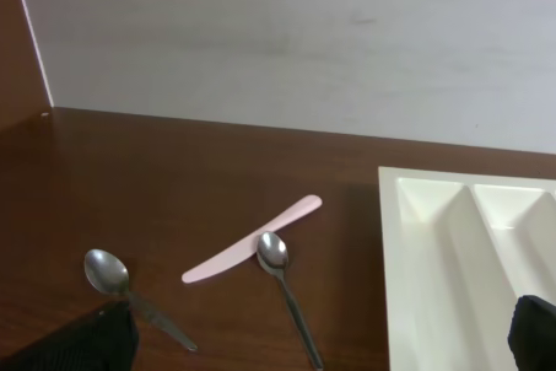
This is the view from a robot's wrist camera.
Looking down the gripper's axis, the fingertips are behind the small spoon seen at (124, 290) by 18cm.
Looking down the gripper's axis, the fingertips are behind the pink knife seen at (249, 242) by 24cm.
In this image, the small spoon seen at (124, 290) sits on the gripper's left.
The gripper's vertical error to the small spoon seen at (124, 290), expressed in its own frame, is 15cm down.
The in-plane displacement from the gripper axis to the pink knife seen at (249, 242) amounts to 7cm to the left and 15cm down.
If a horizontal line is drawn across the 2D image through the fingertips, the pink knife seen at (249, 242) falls above it.
